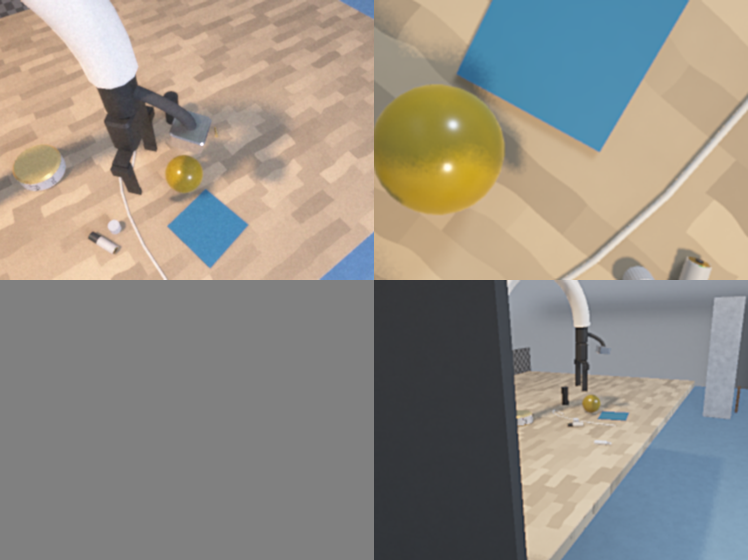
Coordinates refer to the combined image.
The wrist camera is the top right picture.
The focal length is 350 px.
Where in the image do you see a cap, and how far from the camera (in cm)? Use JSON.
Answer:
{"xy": [643, 279], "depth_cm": 20.8}

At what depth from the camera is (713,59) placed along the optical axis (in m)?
0.215

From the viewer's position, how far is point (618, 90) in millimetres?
210

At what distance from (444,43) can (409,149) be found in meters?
0.086

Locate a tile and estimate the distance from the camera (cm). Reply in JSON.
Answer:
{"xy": [570, 34], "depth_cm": 20.5}

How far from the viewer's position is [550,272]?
0.222 metres

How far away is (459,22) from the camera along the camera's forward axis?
20.3 cm

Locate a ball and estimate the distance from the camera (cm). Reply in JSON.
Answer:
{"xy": [436, 149], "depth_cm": 14.5}

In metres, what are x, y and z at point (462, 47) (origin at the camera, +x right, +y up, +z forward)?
(-0.058, 0.054, 0.205)

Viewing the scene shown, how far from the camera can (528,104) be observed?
20.7 centimetres

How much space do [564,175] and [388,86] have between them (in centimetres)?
11.9

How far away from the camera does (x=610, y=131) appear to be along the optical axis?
212 mm

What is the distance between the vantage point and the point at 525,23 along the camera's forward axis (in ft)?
0.664

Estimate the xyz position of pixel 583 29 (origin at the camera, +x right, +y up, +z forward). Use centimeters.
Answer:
(1.2, 6.2, 20.5)

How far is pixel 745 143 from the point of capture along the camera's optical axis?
221 mm
